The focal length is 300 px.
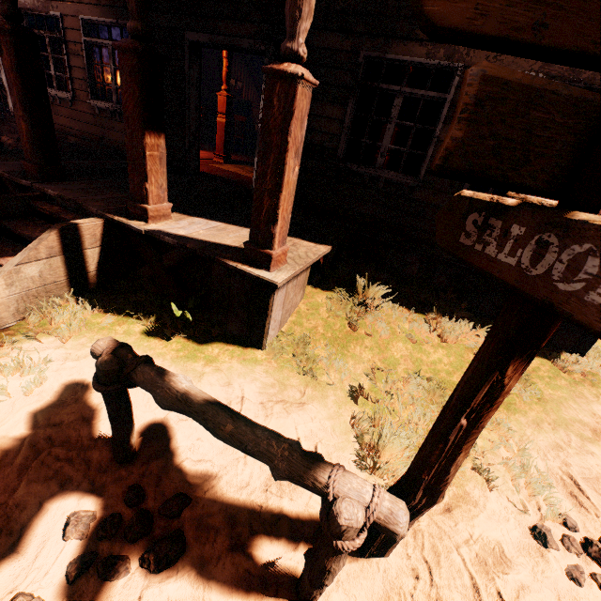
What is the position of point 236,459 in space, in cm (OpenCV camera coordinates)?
(-50, 123, 232)

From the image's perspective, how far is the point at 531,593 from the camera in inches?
76.0

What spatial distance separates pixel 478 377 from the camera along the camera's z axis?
1.18 meters

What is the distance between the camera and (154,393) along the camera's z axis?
1711 millimetres

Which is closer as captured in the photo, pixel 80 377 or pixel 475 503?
pixel 475 503

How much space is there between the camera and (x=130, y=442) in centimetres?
211

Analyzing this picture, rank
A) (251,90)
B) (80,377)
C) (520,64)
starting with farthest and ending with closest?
(251,90) → (520,64) → (80,377)

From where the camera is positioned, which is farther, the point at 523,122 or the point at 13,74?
the point at 13,74

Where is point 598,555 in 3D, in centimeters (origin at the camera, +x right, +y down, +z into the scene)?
(215, 184, 217)

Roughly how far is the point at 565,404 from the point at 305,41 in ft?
20.2

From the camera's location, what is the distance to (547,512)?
2.36m

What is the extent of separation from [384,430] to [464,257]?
5.47 ft

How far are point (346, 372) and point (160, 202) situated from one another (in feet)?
9.59

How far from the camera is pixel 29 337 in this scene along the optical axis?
2973 millimetres

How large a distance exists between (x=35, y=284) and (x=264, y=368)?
2.57 m

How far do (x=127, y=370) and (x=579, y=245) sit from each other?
82.0 inches

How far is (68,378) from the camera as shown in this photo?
2.66 meters

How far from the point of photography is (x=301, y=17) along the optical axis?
217cm

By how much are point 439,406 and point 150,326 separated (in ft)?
10.7

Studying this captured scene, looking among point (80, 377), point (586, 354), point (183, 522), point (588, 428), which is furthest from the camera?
point (586, 354)

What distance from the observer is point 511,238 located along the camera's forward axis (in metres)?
1.04

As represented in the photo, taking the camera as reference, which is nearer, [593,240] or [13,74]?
[593,240]

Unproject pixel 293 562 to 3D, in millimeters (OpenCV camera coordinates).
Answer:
(-44, 1621, 1856)
